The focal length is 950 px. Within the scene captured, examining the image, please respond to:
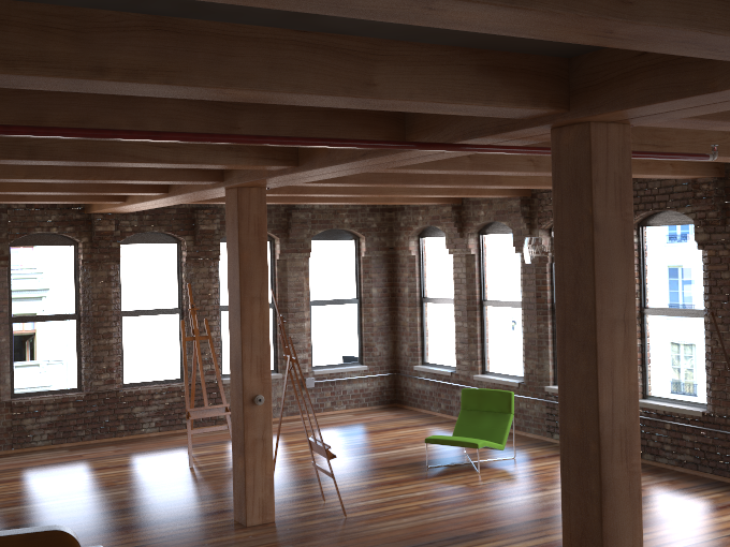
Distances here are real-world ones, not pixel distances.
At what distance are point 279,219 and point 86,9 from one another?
1064cm

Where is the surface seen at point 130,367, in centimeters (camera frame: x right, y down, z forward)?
(-326, 130, 1315)

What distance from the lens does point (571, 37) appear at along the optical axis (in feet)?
10.0

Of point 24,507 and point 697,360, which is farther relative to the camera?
point 697,360

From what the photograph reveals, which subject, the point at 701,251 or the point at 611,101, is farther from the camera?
the point at 701,251

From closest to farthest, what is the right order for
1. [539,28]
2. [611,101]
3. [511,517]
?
[539,28] < [611,101] < [511,517]

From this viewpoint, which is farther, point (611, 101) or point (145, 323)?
point (145, 323)

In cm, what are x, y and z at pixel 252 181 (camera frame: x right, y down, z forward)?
(-95, -78, 802)

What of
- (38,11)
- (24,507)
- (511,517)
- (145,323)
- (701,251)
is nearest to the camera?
(38,11)

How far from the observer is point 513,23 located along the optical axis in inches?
112

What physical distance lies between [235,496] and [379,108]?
5.36 meters

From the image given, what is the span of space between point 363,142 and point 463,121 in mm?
735

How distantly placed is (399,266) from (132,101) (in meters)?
10.2

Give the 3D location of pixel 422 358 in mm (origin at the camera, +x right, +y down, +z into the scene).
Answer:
(888, 1322, 14853)

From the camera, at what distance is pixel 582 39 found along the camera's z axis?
3092mm

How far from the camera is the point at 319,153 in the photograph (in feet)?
22.9

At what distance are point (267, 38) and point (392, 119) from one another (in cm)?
214

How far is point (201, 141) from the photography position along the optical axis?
4594 millimetres

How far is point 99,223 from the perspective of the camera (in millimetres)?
12517

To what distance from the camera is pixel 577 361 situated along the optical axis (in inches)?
195

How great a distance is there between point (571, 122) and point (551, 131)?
207mm

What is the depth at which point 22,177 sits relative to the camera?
7581 mm

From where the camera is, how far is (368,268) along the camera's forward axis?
1500cm
